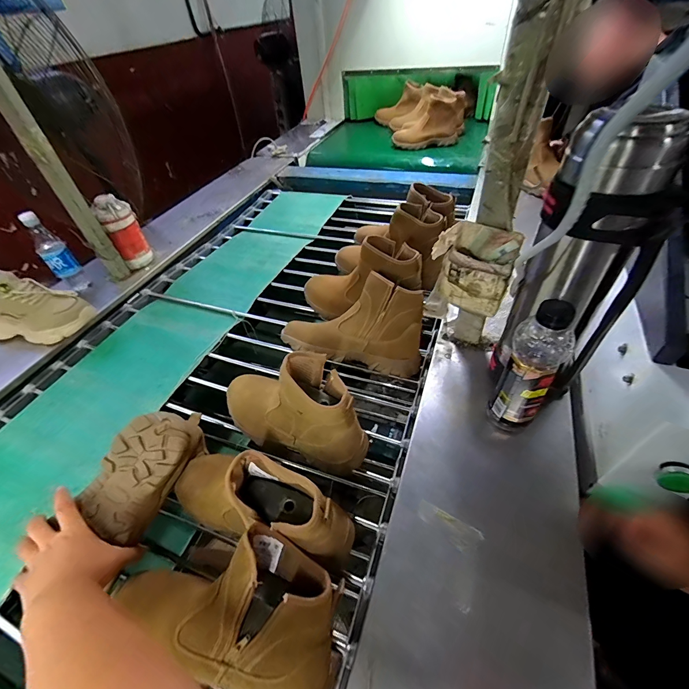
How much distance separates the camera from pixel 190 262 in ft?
3.45

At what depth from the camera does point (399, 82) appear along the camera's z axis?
1.79 meters

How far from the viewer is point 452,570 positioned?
0.42 metres

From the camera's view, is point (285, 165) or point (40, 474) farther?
point (285, 165)

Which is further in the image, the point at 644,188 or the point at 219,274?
the point at 219,274

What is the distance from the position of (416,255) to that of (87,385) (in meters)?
0.73

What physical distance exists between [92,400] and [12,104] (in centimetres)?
60.0

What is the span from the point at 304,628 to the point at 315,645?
26mm

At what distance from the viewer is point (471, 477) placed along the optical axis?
501 mm

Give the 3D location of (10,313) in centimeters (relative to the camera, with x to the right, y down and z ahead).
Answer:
(-74.9, -7.1, 75.3)

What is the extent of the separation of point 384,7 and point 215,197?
168.0cm

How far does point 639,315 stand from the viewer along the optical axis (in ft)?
1.59

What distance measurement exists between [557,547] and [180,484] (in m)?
0.52

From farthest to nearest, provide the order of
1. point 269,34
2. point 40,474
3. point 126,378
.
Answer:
point 269,34 > point 126,378 > point 40,474

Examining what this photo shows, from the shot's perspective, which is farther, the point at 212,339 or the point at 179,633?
the point at 212,339

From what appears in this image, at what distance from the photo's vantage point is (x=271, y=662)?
0.34 meters

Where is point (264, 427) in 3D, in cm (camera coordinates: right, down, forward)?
(-13.4, 13.8, 55.8)

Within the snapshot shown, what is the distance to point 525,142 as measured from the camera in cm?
40.3

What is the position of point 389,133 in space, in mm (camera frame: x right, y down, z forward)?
(241, -1133, 1800)

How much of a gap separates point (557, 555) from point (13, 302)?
1.11m

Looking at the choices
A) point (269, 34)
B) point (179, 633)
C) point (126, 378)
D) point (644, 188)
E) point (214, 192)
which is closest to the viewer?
point (644, 188)

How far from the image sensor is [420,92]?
65.57 inches

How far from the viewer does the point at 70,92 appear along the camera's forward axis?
3.465 feet
